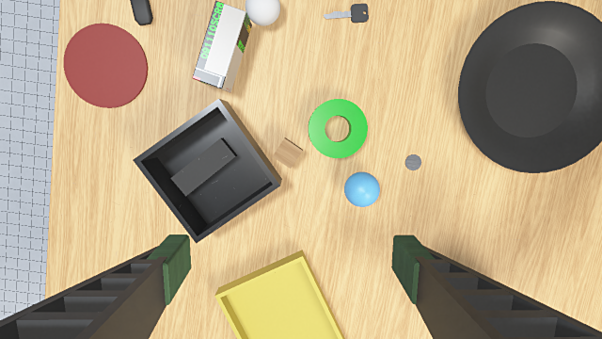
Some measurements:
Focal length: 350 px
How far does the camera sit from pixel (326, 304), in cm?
44.8 centimeters
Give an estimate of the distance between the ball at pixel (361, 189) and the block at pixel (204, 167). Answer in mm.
188 millimeters
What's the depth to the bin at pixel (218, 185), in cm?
43.9 centimeters
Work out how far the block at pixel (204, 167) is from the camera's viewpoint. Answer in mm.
420 millimeters
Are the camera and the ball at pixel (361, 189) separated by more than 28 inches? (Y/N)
N
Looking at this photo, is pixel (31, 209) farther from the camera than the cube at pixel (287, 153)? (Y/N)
Y
